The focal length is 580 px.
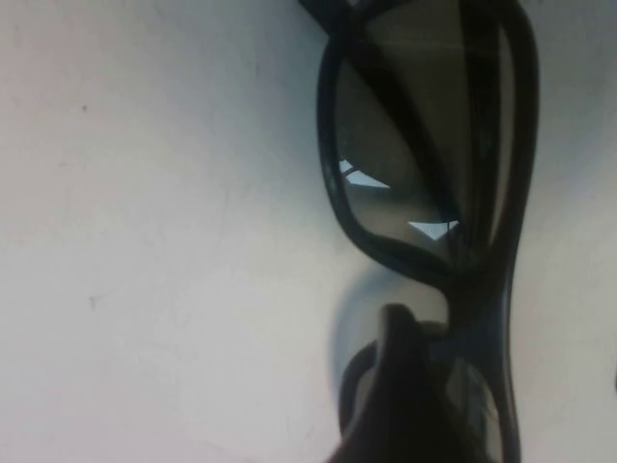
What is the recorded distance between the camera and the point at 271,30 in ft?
0.466

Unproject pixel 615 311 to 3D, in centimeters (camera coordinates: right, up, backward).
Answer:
(9.7, -2.1, -18.5)

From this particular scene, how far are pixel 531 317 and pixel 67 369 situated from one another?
0.454 ft

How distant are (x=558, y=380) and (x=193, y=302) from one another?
121 mm

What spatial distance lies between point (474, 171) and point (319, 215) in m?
0.043

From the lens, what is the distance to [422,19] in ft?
0.466

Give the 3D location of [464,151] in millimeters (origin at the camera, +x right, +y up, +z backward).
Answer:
(41, 24, -153)

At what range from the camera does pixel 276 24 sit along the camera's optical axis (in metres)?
0.142

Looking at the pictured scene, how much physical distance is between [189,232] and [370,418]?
0.089 m

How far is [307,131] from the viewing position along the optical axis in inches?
5.94

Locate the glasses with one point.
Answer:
(434, 182)

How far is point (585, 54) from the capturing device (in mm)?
155

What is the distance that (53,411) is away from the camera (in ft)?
0.552

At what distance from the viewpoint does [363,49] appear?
143 mm

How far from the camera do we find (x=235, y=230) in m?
0.156
